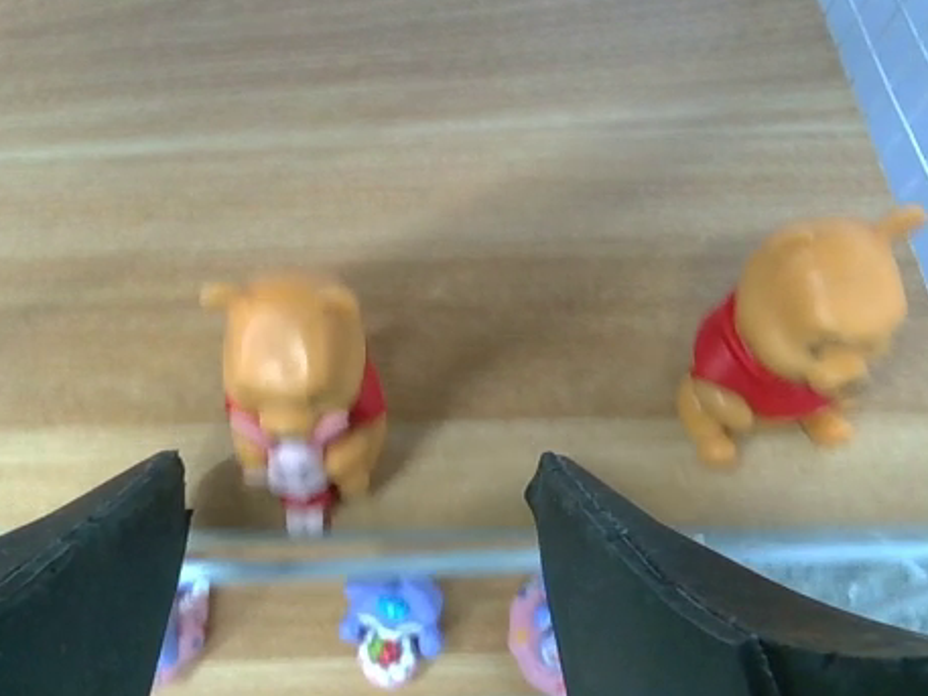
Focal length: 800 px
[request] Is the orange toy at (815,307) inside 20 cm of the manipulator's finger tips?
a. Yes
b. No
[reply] a
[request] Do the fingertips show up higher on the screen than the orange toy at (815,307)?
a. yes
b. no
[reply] b
